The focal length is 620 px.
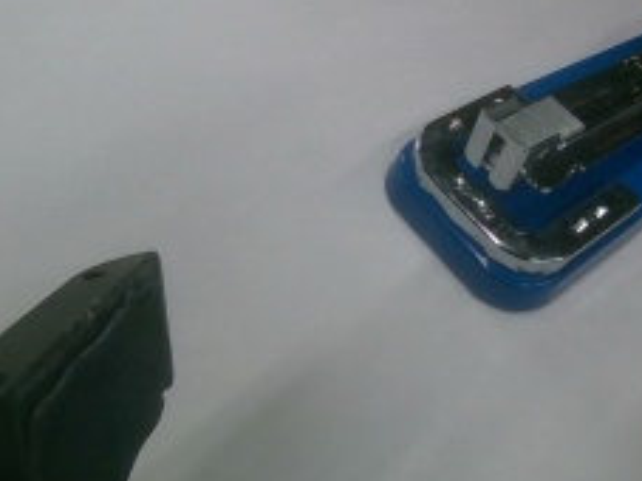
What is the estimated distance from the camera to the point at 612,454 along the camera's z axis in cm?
13.7

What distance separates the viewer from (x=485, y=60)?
0.21 meters

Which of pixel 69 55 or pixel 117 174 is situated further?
pixel 69 55

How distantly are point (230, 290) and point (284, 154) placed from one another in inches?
1.83

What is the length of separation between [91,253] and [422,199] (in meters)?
0.08

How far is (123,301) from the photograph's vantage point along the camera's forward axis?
3.23 inches

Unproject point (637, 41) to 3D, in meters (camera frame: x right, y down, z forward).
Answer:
(0.112, -0.071, 0.208)

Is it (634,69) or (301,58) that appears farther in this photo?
(301,58)

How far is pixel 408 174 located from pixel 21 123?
0.11m

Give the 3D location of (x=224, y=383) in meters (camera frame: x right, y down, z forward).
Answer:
(-0.021, 0.032, 0.139)

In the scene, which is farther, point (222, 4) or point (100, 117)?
point (222, 4)

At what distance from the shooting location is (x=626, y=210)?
0.16 m

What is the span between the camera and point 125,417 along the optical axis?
8.1 cm

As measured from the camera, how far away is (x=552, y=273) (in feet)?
0.49

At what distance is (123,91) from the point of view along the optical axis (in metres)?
0.18

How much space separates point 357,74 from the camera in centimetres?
20.0

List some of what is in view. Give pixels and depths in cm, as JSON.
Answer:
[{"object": "stapler", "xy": [569, 176], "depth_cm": 14.9}]

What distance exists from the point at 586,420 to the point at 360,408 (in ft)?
0.18
